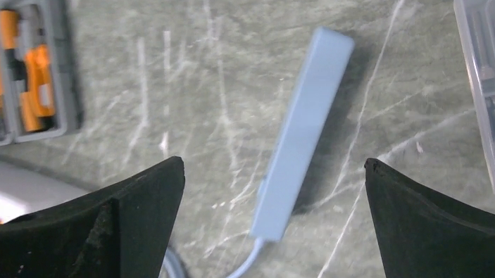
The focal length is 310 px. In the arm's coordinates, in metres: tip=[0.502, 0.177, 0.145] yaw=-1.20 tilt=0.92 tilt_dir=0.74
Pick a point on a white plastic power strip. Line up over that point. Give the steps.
White plastic power strip: pixel (19, 192)
Spot straight below the gripper: (342, 142)
Offset right in the picture: about -0.376 m
Offset up in the picture: about -0.068 m
Picture right, in the arm's axes = (cos(yaw), sin(yaw)) = (cos(-1.20), sin(-1.20)) = (0.362, -0.932)
Picture up, in the arm's axes = (-sin(yaw), cos(yaw)) = (0.932, 0.362)
Move = offset right * picture right + offset up * picture up = -0.376 * (0.362, -0.932) + (-0.068) * (0.932, 0.362) = (-0.199, 0.326) m
New position = tip + move = (0.502, 0.177) + (-0.199, 0.326) = (0.303, 0.503) m
Length of the move = sqrt((-0.199)^2 + 0.326^2) = 0.382 m
Already lined up (within 0.02 m)? 0.382 >= 0.02, so no
